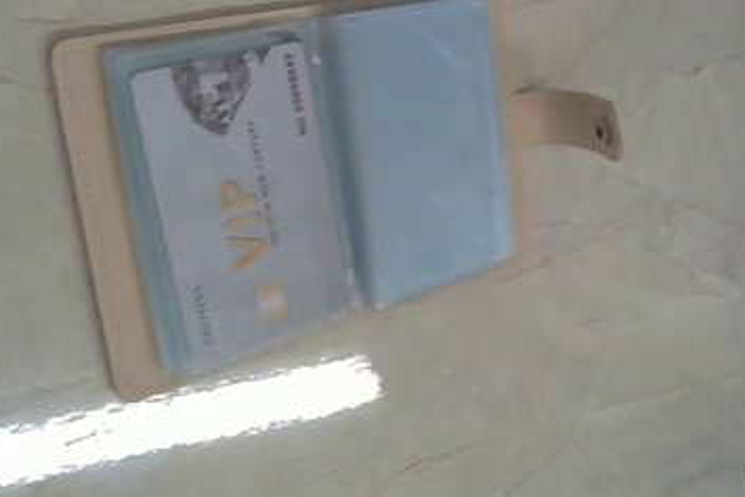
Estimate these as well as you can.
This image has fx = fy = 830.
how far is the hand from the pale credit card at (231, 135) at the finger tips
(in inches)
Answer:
6 inches.
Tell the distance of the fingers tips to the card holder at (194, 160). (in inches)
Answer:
6 inches.
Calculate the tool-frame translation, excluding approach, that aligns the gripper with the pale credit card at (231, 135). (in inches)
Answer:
1 inch to the left, 1 inch down.
